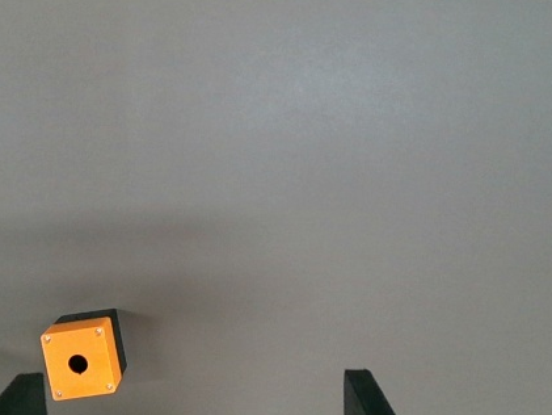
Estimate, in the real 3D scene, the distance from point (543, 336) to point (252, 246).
37.0 centimetres
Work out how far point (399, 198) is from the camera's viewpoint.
61.0 centimetres
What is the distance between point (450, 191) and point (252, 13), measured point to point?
30.8 centimetres
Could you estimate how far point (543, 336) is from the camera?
64.7 centimetres
